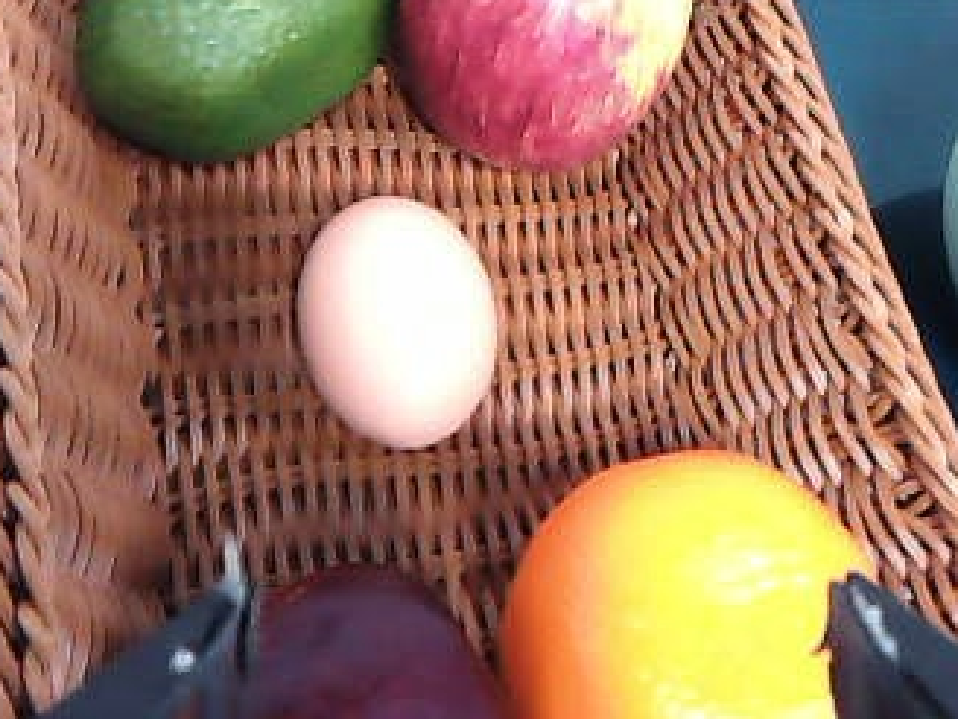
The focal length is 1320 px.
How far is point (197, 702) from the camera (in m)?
0.105
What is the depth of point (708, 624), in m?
0.247
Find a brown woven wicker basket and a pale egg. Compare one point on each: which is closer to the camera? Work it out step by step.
Brown woven wicker basket: at (54, 334), depth ≈ 25.6 cm
Pale egg: at (395, 322), depth ≈ 28.2 cm
Depths: 25.6 < 28.2
Closer: brown woven wicker basket
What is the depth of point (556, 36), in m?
0.299
